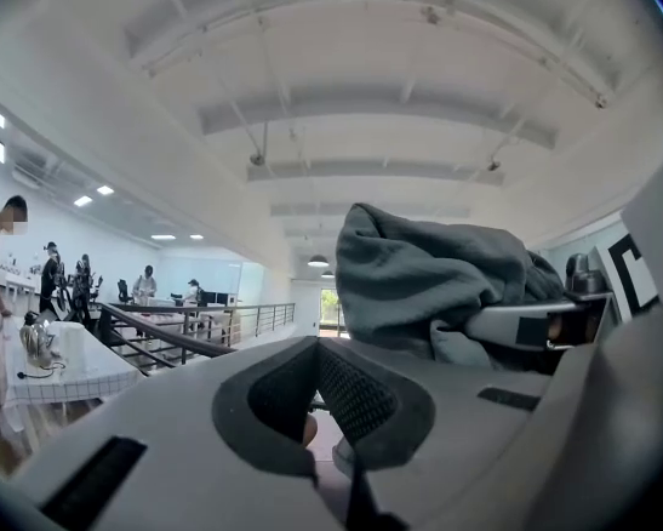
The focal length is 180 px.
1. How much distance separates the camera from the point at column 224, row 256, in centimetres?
486.8
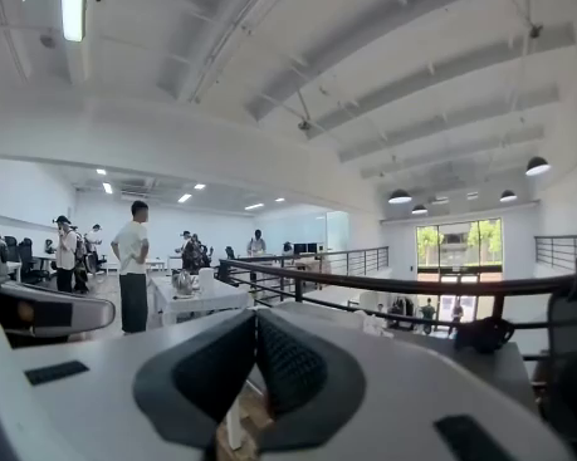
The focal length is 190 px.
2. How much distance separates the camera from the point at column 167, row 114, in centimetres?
200.4
